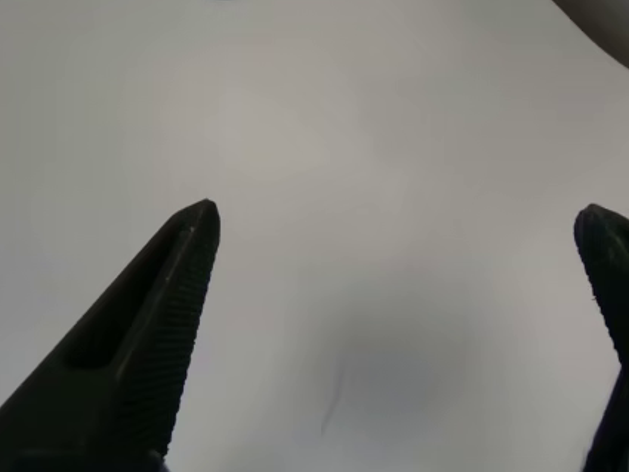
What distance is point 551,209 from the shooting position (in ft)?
1.151

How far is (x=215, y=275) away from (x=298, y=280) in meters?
0.059

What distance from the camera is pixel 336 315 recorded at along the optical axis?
0.352 meters

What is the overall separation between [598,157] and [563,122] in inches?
1.57

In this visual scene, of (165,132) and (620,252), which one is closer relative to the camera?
(620,252)

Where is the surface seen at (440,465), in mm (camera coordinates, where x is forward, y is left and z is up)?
(361, -98, -178)

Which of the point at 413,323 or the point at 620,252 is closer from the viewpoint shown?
the point at 620,252

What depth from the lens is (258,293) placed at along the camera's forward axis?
349 millimetres

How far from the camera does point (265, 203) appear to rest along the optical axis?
346 millimetres

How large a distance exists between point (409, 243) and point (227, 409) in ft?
0.588

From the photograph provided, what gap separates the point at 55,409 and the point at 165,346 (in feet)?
0.072

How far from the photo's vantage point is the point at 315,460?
1.172 feet

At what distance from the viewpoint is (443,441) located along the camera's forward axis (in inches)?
14.16

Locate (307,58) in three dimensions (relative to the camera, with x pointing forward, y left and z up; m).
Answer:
(0.340, 0.004, 0.126)

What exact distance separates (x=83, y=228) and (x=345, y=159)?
0.615 ft

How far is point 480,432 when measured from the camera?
36.0cm

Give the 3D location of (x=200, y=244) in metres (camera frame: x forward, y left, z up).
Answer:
(0.111, 0.025, -0.002)

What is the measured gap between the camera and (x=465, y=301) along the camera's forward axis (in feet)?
1.161

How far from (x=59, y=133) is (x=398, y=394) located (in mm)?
302

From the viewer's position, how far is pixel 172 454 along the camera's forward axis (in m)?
0.354
